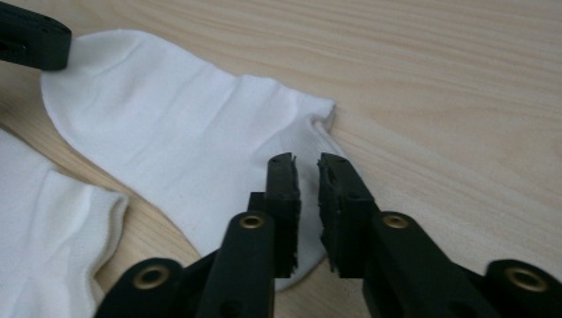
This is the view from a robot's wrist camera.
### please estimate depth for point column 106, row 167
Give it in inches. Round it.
6in

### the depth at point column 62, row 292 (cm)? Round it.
11cm

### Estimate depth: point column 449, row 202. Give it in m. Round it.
0.11m

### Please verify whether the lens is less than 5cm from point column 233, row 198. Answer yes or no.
no

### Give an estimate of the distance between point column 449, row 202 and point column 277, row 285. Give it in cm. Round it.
8cm

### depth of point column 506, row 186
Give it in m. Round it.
0.11m

